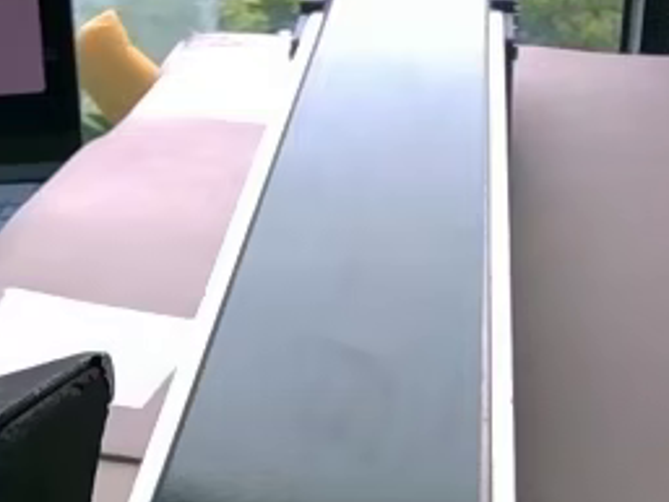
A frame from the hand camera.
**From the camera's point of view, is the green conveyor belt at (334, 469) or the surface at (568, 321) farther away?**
surface at (568, 321)

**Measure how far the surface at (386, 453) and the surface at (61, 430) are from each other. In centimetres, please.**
14.6

